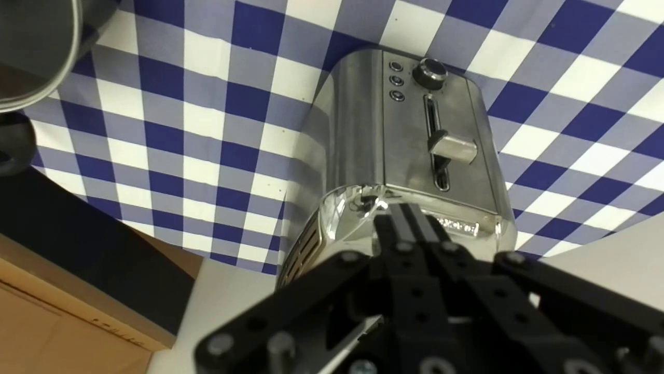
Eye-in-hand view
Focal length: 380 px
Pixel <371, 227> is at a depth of 236 mm.
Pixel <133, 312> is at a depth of 824 mm.
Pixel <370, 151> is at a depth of 246 mm.
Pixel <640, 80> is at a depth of 351 mm.
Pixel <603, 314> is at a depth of 98 mm.
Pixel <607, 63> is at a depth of 341 mm.
